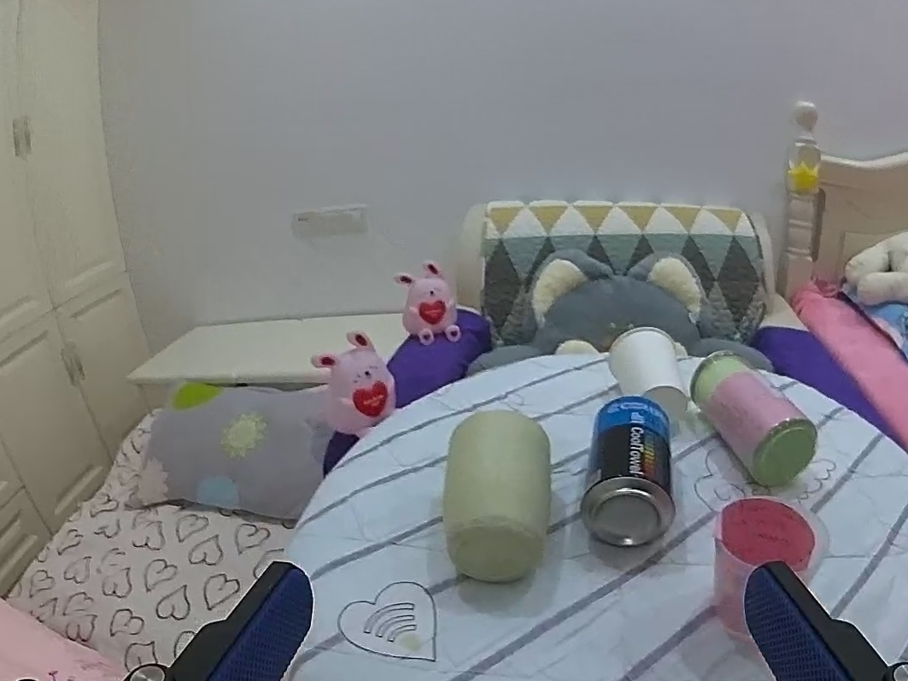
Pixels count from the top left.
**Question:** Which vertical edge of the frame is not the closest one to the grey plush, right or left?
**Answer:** left

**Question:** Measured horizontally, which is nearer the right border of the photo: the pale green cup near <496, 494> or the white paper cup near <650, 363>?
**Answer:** the white paper cup

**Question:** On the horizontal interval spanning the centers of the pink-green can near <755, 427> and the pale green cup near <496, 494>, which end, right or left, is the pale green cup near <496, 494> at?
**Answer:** left

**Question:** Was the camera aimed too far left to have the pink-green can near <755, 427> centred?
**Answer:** yes

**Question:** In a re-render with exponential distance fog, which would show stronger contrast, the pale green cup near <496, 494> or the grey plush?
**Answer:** the pale green cup

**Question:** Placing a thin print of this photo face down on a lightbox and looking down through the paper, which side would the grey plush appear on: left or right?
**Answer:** left

